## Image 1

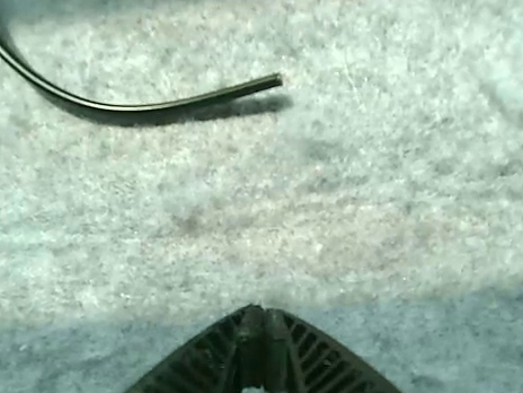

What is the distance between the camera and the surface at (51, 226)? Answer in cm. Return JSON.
{"answer_cm": 15.6}
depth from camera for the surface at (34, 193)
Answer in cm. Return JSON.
{"answer_cm": 16.0}
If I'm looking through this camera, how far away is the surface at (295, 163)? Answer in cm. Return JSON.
{"answer_cm": 14.5}
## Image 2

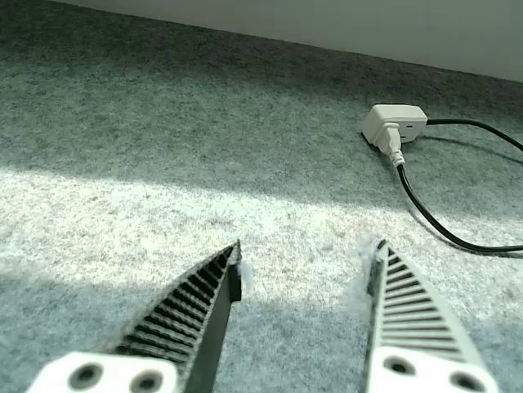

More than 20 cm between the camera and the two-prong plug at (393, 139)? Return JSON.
{"answer": true}
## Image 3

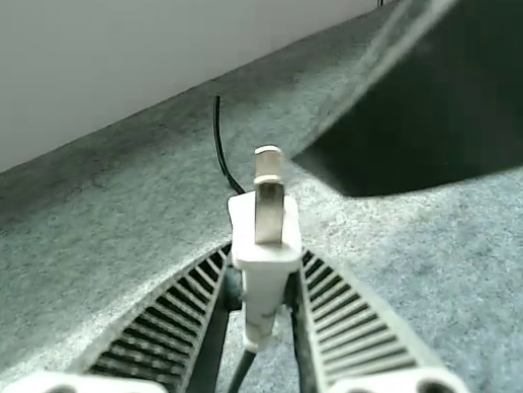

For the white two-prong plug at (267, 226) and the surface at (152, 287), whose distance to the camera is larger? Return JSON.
{"answer": "surface at (152, 287)"}
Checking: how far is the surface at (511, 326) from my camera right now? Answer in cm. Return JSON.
{"answer_cm": 23.2}
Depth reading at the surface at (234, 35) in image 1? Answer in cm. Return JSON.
{"answer_cm": 15.7}
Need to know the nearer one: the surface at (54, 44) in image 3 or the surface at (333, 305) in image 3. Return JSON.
{"answer": "surface at (333, 305) in image 3"}
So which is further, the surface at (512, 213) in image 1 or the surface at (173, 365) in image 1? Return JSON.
{"answer": "surface at (512, 213) in image 1"}
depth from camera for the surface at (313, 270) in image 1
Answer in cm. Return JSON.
{"answer_cm": 13.8}
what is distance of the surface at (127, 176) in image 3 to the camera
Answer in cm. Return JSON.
{"answer_cm": 39.9}
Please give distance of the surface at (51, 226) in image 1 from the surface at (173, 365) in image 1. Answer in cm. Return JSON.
{"answer_cm": 7.7}
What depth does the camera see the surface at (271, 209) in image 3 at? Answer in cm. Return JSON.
{"answer_cm": 10.7}
